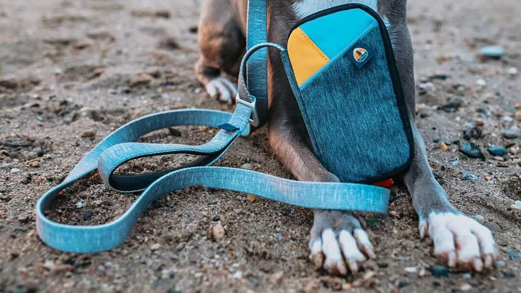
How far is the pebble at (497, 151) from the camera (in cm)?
82.0
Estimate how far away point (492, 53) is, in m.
1.246
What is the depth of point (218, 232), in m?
0.618
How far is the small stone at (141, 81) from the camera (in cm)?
103.1
